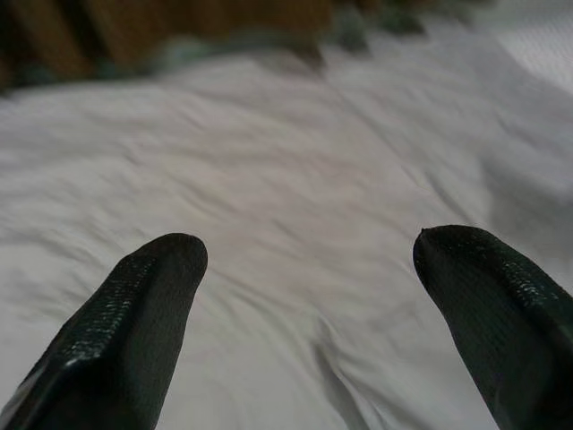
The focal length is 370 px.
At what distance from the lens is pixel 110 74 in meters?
0.835

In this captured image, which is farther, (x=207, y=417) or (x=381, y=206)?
(x=381, y=206)

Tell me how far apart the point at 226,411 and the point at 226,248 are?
194 mm

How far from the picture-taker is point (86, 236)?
486 mm

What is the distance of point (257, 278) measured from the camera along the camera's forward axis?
41.2 centimetres

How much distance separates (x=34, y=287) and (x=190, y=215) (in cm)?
20.0

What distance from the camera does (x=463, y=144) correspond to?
1.838 ft

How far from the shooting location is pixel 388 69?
79.5 centimetres

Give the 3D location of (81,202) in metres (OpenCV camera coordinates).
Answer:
(-0.312, -0.021, 0.539)

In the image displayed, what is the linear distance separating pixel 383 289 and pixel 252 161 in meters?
0.306

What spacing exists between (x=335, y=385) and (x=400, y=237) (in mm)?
199

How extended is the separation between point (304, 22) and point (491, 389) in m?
0.817

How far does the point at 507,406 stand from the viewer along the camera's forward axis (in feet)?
0.220

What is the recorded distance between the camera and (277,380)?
320 millimetres

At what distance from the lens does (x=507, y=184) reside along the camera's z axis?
0.479m

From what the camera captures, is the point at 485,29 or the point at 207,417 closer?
the point at 207,417

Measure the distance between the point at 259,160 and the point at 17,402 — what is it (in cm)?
54.6

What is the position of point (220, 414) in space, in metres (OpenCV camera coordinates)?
(-0.058, 0.168, 0.305)

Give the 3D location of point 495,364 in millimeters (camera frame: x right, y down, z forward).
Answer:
(40, 29, 69)

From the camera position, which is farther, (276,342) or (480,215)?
(480,215)

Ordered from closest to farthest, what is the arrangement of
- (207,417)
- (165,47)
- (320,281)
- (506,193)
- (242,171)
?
1. (207,417)
2. (320,281)
3. (506,193)
4. (242,171)
5. (165,47)

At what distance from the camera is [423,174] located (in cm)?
52.1

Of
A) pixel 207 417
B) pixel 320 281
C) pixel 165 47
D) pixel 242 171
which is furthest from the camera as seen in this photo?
pixel 165 47
